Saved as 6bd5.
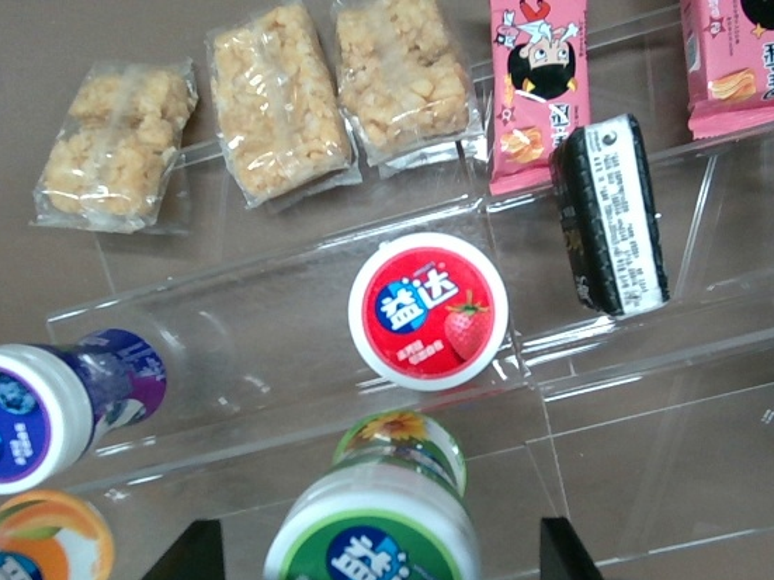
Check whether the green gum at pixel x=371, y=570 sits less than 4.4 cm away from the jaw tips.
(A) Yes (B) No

A

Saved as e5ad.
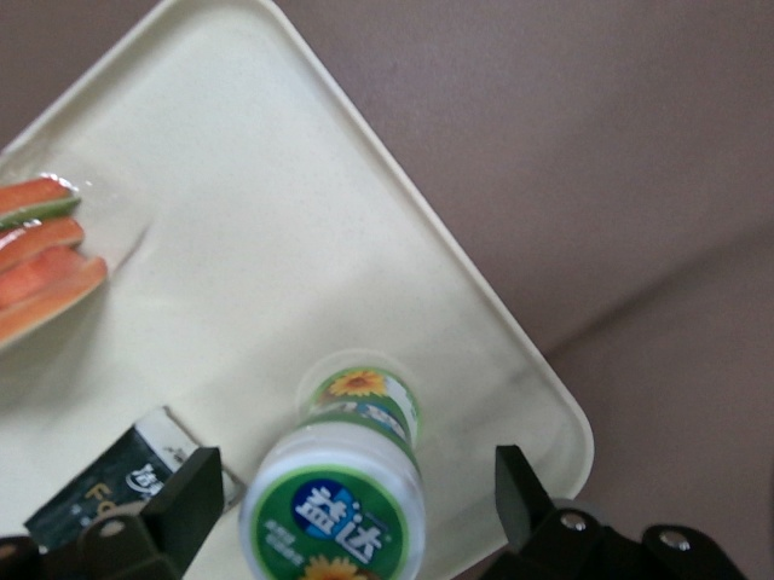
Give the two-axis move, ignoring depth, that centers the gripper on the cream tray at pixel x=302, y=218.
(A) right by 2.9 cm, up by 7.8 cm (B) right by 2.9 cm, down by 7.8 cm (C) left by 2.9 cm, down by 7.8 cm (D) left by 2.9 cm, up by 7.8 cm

D

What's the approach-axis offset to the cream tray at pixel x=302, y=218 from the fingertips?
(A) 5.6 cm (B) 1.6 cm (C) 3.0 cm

A

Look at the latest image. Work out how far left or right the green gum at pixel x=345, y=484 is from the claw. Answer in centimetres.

Left by 0.3 cm.

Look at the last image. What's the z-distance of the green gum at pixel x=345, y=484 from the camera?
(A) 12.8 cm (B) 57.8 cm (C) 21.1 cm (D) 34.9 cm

A

